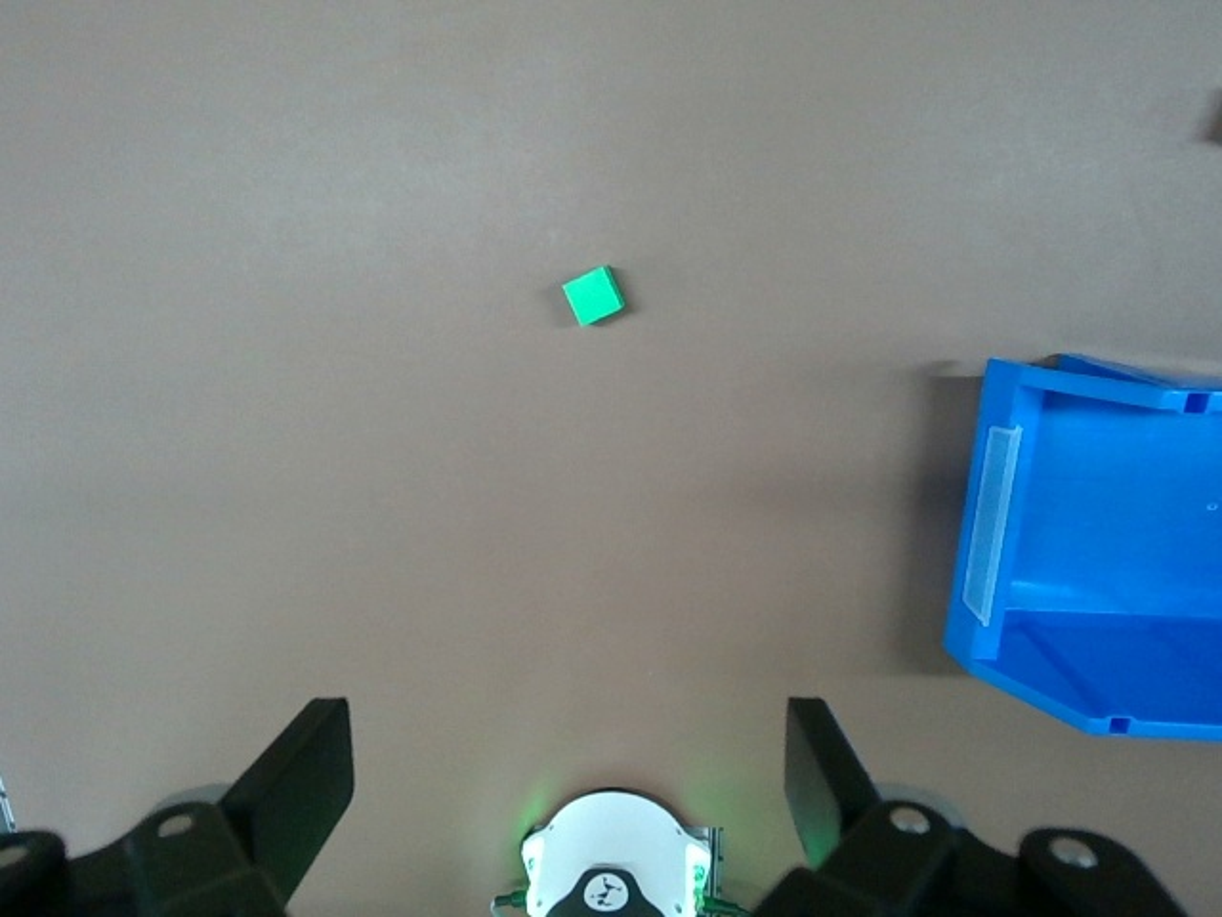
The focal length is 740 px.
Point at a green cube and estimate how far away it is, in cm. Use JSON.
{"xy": [592, 295], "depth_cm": 56.6}
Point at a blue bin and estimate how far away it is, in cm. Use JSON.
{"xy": [1089, 574], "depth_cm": 62.5}
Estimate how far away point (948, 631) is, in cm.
62.1
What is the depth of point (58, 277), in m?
0.624
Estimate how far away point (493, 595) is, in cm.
67.4
